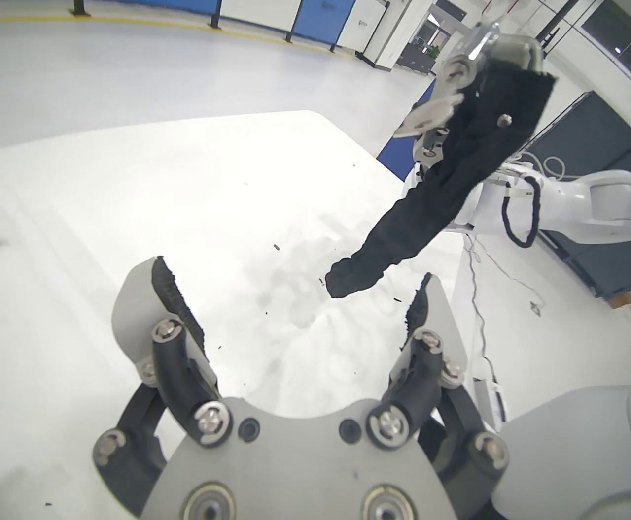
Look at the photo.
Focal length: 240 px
- Compute the depth of the spot at x=107, y=89 in camera coordinates. Answer in a sentence.
- From where the picture was taken, the spot at x=107, y=89 is about 126 cm away.
- depth from camera for the spot at x=83, y=270
Answer in a sentence.
- The z-distance from the camera to the spot at x=83, y=270 is 22 cm.
- If I drew a straight line from the spot at x=83, y=270 to the spot at x=220, y=25, how long would it be? Answer in a sentence.
- The actual distance between the spot at x=83, y=270 and the spot at x=220, y=25 is close to 382 cm.
- Say the depth of the spot at x=310, y=64. Answer in a sentence.
- Along the camera's viewing axis, the spot at x=310, y=64 is 317 cm out.
- Find the depth of the spot at x=220, y=25. Answer in a sentence.
- The spot at x=220, y=25 appears at a camera distance of 263 cm.
- Let me know the depth of the spot at x=119, y=375. Answer in a sentence.
- The spot at x=119, y=375 appears at a camera distance of 19 cm.
